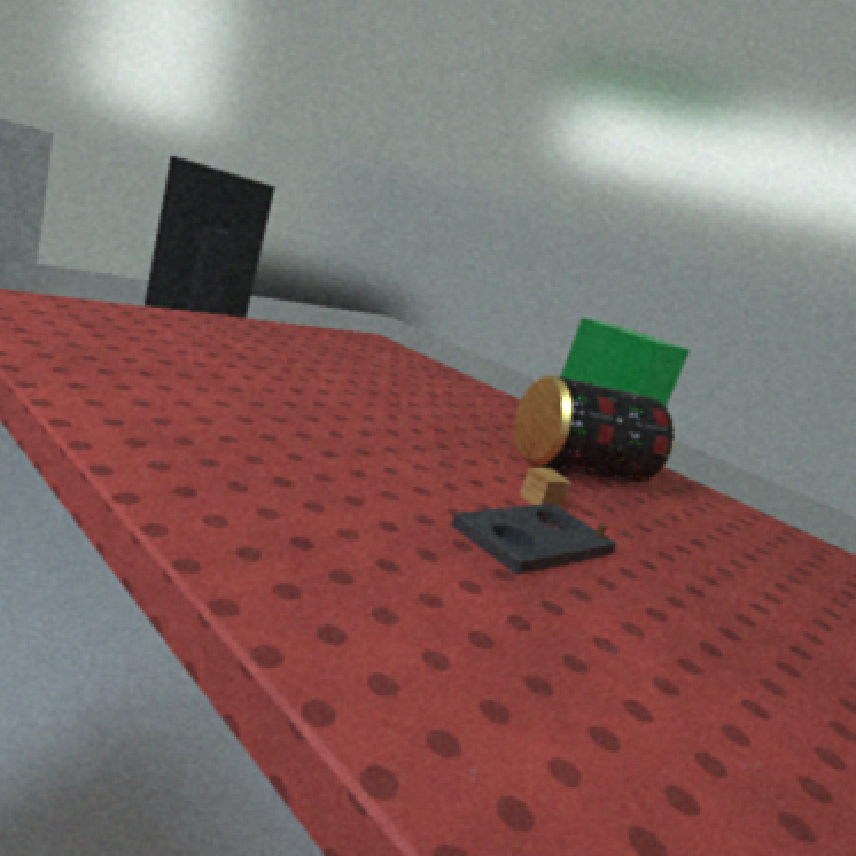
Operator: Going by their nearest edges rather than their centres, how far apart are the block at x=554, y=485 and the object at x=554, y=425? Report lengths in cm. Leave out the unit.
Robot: 4.1
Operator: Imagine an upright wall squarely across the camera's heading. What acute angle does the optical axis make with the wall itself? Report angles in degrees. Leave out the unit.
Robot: 74
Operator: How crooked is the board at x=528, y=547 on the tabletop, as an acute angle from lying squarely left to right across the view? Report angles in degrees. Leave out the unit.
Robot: 42
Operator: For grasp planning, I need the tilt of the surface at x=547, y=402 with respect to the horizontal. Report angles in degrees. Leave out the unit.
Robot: 90
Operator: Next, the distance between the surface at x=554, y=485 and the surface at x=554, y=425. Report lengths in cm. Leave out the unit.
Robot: 7.8
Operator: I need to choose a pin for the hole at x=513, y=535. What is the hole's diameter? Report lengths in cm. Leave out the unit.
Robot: 2.5
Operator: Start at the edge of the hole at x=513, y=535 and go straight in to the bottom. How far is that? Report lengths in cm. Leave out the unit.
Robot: 0.7
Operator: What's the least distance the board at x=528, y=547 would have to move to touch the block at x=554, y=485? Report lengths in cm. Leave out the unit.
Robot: 0.5
